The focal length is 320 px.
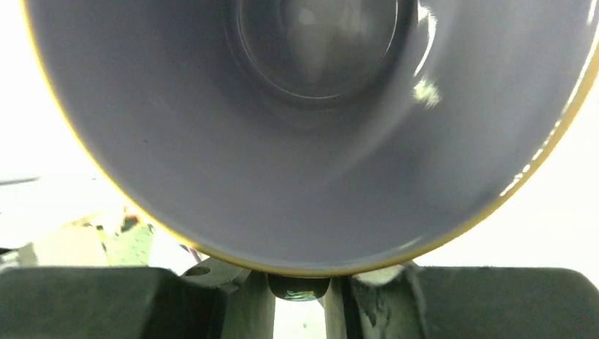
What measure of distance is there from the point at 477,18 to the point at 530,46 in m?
0.023

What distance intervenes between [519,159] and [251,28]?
0.397 ft

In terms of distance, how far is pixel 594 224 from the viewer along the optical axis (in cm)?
20.9

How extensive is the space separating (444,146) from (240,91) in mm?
81

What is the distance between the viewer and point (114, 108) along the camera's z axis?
0.237 ft

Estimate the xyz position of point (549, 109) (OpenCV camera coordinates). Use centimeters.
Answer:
(5.2, -1.2, 6.4)

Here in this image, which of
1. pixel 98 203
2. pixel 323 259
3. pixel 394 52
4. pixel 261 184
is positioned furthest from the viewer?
pixel 98 203

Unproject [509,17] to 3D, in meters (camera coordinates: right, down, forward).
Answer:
(0.053, -0.038, 0.079)

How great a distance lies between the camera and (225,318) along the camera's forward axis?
0.169 ft

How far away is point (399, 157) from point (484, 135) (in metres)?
0.023

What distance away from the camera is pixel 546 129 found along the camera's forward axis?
0.063 m

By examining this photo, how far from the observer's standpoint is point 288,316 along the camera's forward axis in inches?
18.84

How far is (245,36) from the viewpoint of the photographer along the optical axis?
144mm

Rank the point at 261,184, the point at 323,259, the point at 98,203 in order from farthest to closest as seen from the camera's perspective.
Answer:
the point at 98,203 > the point at 261,184 > the point at 323,259

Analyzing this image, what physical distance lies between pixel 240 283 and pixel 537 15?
0.088m

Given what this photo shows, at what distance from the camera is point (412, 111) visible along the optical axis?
10.4 cm

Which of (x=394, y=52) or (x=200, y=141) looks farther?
(x=394, y=52)

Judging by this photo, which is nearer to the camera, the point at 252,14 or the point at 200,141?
the point at 200,141

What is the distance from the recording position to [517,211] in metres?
0.241

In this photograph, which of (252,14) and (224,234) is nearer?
(224,234)

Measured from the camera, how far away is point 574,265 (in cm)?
21.9

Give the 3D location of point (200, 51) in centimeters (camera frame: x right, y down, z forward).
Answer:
(-3.5, -4.2, 11.2)

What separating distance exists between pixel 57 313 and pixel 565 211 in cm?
28.4
